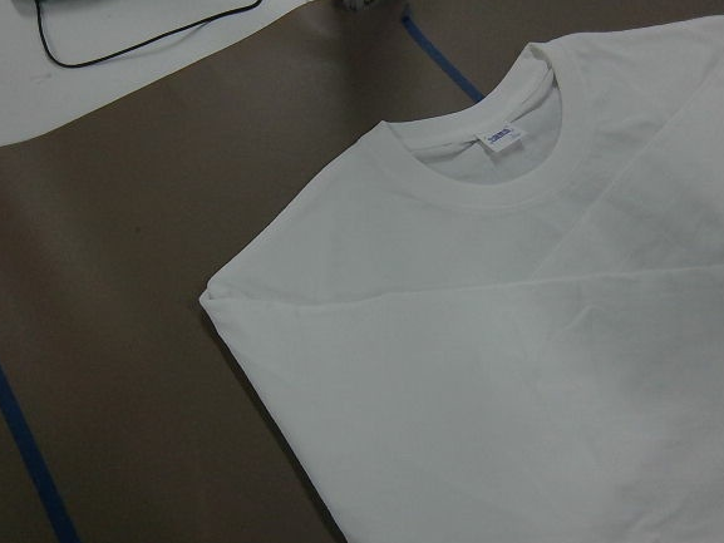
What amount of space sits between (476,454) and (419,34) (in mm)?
345

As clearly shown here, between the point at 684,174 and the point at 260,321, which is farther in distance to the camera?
the point at 684,174

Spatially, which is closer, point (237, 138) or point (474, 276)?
point (474, 276)

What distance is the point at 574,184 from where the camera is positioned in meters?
0.44

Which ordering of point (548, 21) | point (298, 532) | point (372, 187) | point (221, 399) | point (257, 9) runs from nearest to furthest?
1. point (298, 532)
2. point (221, 399)
3. point (372, 187)
4. point (548, 21)
5. point (257, 9)

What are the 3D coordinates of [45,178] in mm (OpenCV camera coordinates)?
(-232, -68, 427)

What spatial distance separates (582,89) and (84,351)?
42.2cm

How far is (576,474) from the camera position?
34.6 centimetres

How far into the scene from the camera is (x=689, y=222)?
42.4 cm

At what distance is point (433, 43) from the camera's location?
49.3 cm

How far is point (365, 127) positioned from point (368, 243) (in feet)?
0.34

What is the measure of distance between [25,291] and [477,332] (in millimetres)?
302

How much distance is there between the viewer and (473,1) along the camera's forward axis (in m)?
0.52

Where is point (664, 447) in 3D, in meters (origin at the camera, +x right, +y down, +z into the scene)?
(0.184, 0.107, 0.355)

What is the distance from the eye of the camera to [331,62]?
48.2 cm

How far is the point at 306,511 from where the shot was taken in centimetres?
33.7

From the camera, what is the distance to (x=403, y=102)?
466 mm

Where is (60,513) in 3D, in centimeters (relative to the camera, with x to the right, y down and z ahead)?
(-17.3, 13.9, 33.3)

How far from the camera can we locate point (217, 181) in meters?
0.43

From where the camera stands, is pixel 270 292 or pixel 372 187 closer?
pixel 270 292

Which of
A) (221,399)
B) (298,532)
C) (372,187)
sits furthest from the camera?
(372,187)

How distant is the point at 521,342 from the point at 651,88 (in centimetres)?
25.7

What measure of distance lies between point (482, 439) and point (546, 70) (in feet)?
1.01
